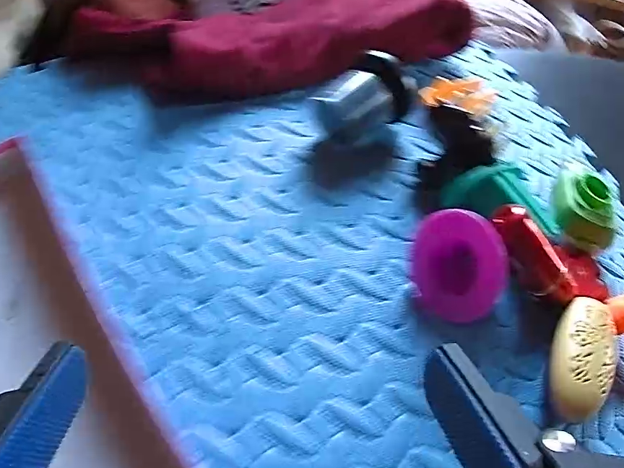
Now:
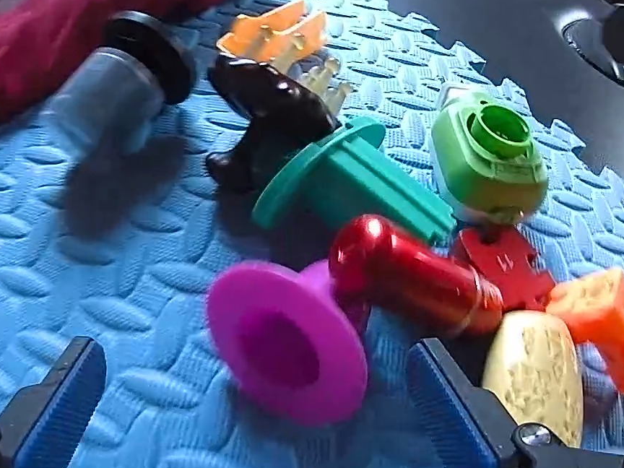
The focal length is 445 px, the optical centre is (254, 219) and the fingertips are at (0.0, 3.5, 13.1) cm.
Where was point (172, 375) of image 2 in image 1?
[375, 279]
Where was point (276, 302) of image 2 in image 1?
[463, 234]
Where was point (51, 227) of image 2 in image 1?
[301, 174]
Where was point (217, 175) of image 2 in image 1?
[421, 172]
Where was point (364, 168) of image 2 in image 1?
[512, 188]
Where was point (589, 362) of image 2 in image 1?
[623, 355]
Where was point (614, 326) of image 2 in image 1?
out of view
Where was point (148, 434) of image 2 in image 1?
[353, 309]
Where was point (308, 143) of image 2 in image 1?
[481, 165]
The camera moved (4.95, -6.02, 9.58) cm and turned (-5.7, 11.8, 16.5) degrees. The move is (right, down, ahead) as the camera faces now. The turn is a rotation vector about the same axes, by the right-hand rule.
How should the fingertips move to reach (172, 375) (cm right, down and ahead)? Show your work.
Same point in image 1: (375, 279)
Lens distortion: small
Corrected for the turn = (375, 279) rotated by (5.7, -11.8, -16.5) degrees = (287, 211)
Disparity in y = 211 − 375 = -164 px
Pixels from centre = 211 − 219 = -8 px
Depth = (focal length × move down − pixels from centre × move ahead) ÷ disparity = (445 × (-6.02) − (-8) × 9.58) ÷ (-164) = (-2678.9 − (-76.64)) ÷ (-164) = -2602.26 ÷ (-164) = 15.9 cm
Right of the camera ≈ -3.1 cm
Down from the camera ≈ 5.9 cm
From the fingertips = (right, down, depth) − fingertips = (-3.1, 5.9, 15.9) − (0.0, 3.5, 13.1) = (-3.1, 2.4, 2.8) cm
Would the fingertips close on that exact spot? no
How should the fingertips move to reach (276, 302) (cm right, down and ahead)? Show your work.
Same point in image 1: (463, 234)
Lens distortion: large, but it mostly cancels out here
Corrected for the turn = (463, 234) rotated by (5.7, -11.8, -16.5) degrees = (352, 147)
Disparity in y = 147 − 302 = -155 px
Pixels from centre = 147 − 219 = -72 px
Depth = (focal length × move down − pixels from centre × move ahead) ÷ disparity = (445 × (-6.02) − (-72) × 9.58) ÷ (-155) = (-2678.9 − (-689.76)) ÷ (-155) = -1989.14 ÷ (-155) = 12.8 cm
Right of the camera = (x − centre x) × depth ÷ focal length = (276 − 254) × 12.8 ÷ 445 = 0.6 cm
Down from the camera = (y − centre y) × depth ÷ focal length = (302 − 219) × 12.8 ÷ 445 = 2.4 cm
From the fingertips = (right, down, depth) − fingertips = (0.6, 2.4, 12.8) − (0.0, 3.5, 13.1) = (0.6, -1.1, -0.3) cm
Would the fingertips close on that exact spot? maybe
